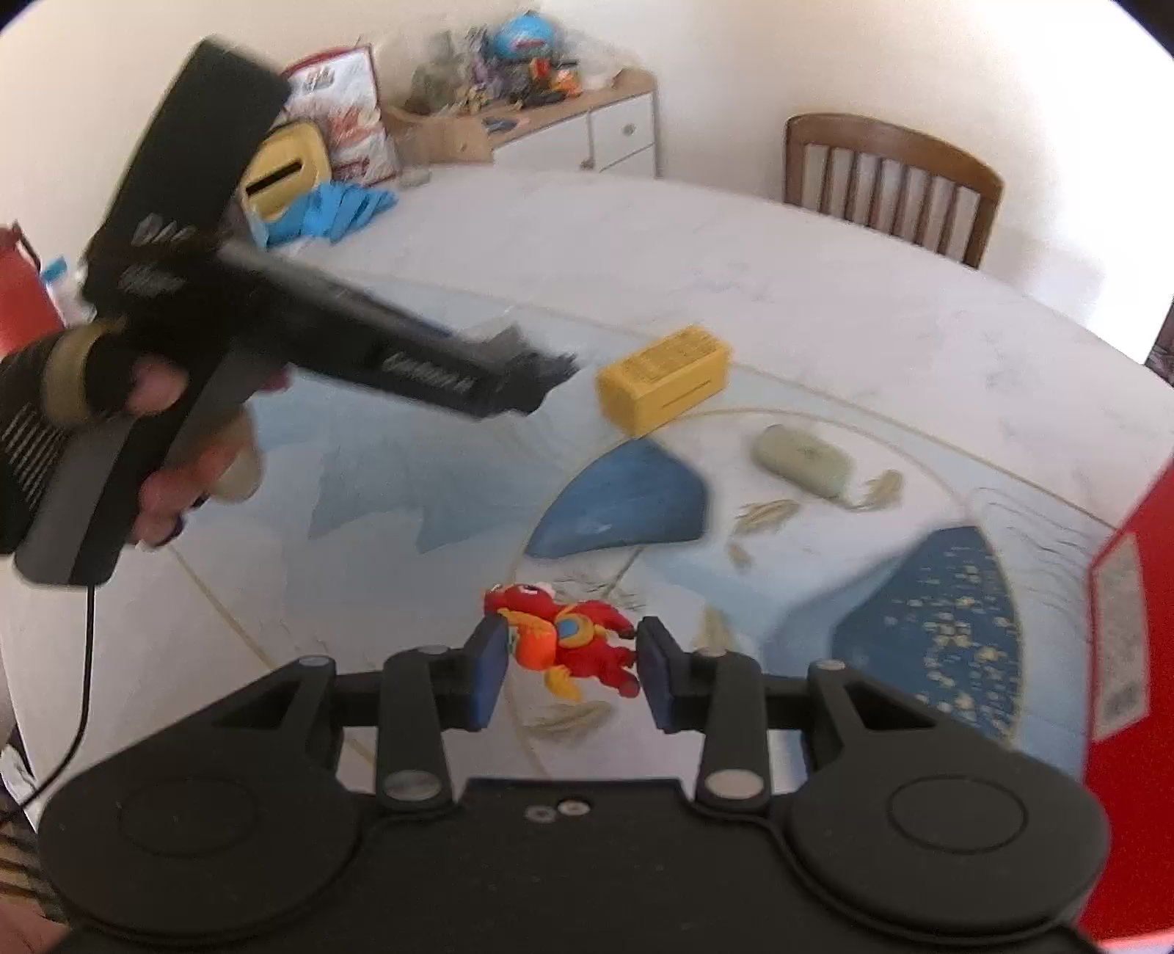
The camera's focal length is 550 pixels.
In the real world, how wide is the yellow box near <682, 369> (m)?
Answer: 0.042 metres.
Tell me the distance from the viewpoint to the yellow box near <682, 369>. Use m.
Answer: 0.280 metres.
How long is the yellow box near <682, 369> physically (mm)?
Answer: 81 millimetres.
